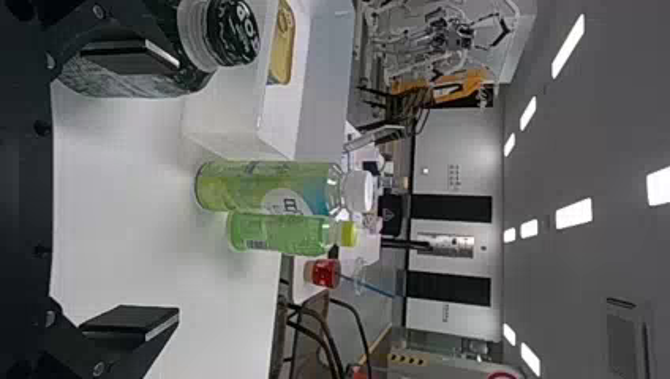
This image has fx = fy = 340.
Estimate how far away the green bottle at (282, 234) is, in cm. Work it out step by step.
Actual size ≈ 15.4 cm
Edges: (227, 232), (355, 238)
Apparent size = √((355 − 227)² + (238 − 232)²) = 128 px
Depth = focal length × actual size / apparent size = 340 × 15.4 / 128 = 40.9 cm
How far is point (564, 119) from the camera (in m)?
4.909
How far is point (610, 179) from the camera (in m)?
3.557
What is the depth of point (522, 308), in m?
6.497
